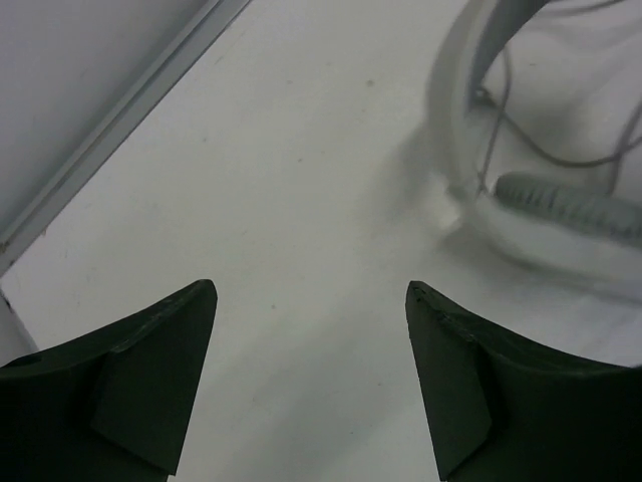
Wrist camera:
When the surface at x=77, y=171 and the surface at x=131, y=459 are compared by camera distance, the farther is the surface at x=77, y=171.
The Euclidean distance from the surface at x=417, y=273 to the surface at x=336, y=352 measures 10 centimetres.
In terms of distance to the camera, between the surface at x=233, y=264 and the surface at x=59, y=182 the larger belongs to the surface at x=59, y=182.
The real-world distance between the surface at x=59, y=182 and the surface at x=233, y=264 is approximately 26 centimetres.
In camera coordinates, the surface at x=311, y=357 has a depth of 36 centimetres.
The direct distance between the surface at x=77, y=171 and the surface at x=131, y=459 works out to 46 centimetres.
